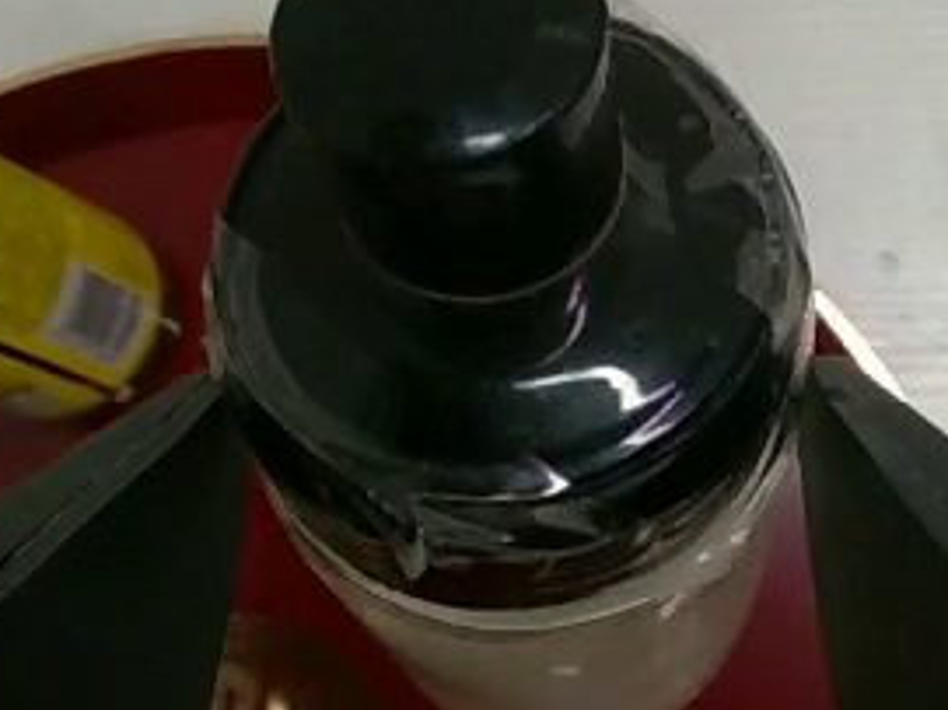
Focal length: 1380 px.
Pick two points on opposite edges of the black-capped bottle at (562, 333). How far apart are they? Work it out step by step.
Actual span ≈ 5.8 cm
Endpoints: (218, 243), (796, 395)
Span in the image = √((796 - 218)² + (395 - 243)²) = 598 px
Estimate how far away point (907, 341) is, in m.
0.282
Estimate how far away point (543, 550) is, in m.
0.125
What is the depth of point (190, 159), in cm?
30.3
